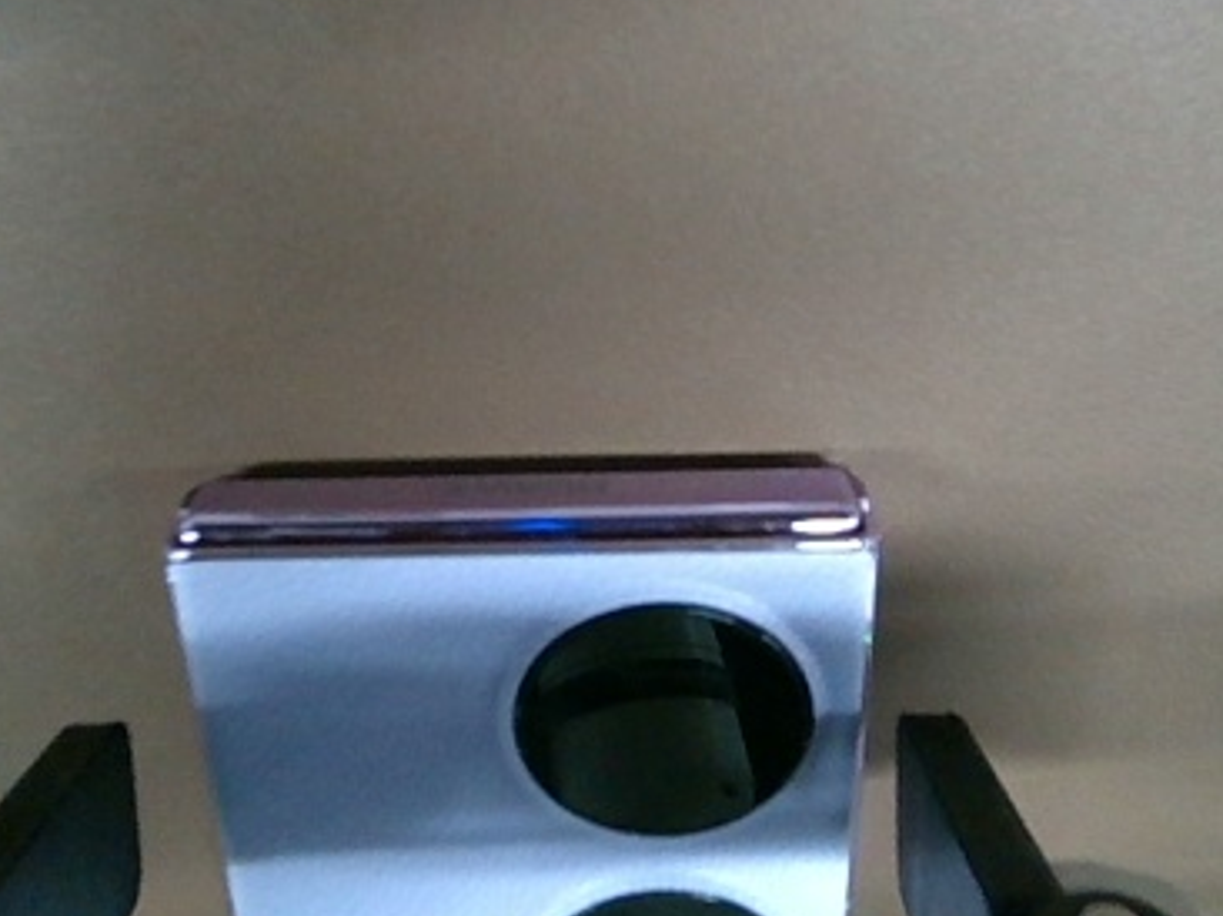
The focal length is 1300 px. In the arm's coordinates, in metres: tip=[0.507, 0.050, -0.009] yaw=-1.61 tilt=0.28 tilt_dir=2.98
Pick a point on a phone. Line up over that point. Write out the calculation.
Phone: at (359, 737)
Where the gripper would land: (518, 743)
Error right in the picture ≈ -0.015 m
Error up in the picture ≈ 0.020 m
Picture right, in the arm's axes = (cos(yaw), sin(yaw)) = (cos(-1.61), sin(-1.61)) = (-0.039, -0.999)
Picture up, in the arm's axes = (-sin(yaw), cos(yaw)) = (0.999, -0.039)
Move = error right × picture right + error up × picture up = -0.015 × (-0.039, -0.999) + 0.020 × (0.999, -0.039) = (0.021, 0.014) m
Target = tip + move = (0.507, 0.050) + (0.021, 0.014) = (0.528, 0.064) m
Length of the move = √(0.021² + 0.014²) = 0.025 m
Lined up already (within 0.02 m)? 0.025 ≥ 0.02, so no
